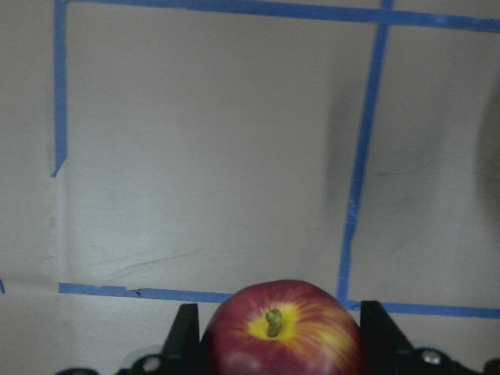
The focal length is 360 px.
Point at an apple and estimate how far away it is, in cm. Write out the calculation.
Pixel: (280, 327)
Edge pixels: (207, 327), (358, 327)
Size in the image = 358 - 207 = 151 px
Actual size: about 6.1 cm
Depth = focal length * actual size / size in the image = 360 * 6.1 / 151 = 14.5 cm
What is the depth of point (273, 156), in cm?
29.4
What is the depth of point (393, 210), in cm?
30.3
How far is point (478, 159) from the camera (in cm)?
29.4
